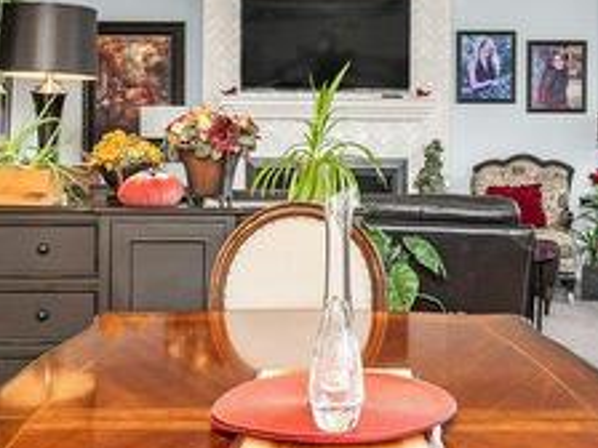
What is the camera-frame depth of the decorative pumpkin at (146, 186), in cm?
337.8
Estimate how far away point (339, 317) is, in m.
1.229
